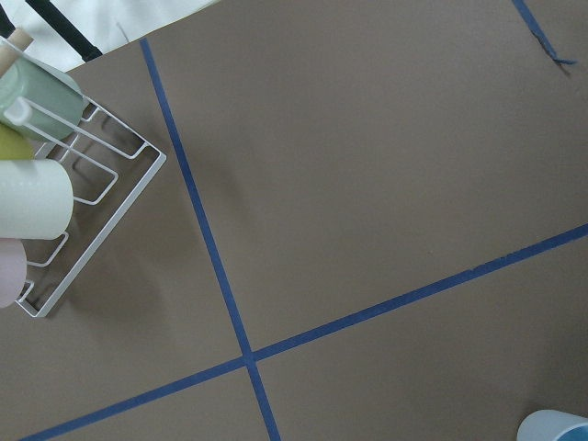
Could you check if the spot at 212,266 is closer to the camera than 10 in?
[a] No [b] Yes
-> a
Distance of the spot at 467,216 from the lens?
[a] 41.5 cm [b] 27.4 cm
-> a
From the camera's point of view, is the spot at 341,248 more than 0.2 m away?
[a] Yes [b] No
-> a
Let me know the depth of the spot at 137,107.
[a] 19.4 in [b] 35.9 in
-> a
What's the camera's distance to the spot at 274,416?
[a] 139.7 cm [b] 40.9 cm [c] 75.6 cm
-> b
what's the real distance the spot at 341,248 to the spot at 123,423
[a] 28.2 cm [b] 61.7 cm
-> a
